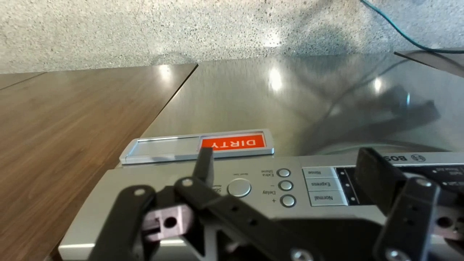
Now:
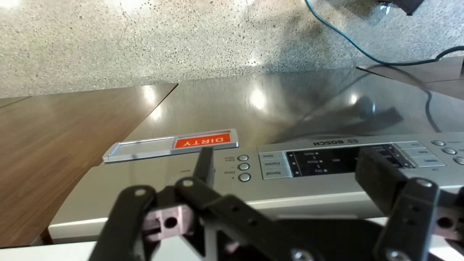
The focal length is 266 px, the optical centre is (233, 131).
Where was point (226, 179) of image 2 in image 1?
[265, 202]
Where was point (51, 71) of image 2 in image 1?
[66, 46]
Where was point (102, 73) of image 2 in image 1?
[118, 49]
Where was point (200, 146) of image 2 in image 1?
[229, 150]
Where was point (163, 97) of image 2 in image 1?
[182, 80]
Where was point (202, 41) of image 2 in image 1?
[224, 18]
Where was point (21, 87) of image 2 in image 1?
[37, 62]
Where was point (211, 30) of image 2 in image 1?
[235, 6]
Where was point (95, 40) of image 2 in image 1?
[111, 14]
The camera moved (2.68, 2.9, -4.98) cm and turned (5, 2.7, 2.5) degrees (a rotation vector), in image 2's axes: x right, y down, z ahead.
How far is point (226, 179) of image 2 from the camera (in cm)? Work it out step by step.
In image 1: (265, 202)
Lens distortion: small
Without the rotation = (265, 202) rotated by (-5, -2.7, -2.5) degrees = (257, 226)
Parallax in y = 226 - 179 = 47 px
Pixels from centre = 226 - 131 = 95 px
Depth = (focal length * move down - pixels from centre * move ahead) / parallax = (266 * 2.9 - 95 * (-4.98)) / 47 = (771.4 - (-473.1)) / 47 = 1244.5 / 47 = 26.5 cm
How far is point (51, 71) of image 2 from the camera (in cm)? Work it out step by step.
In image 1: (66, 46)
Lens distortion: small
Without the rotation = (66, 46) rotated by (-5, -2.7, -2.5) degrees = (49, 76)
Parallax in y = 76 - 71 = 5 px, too small to triangulate
Depth ≈ 100.1 cm
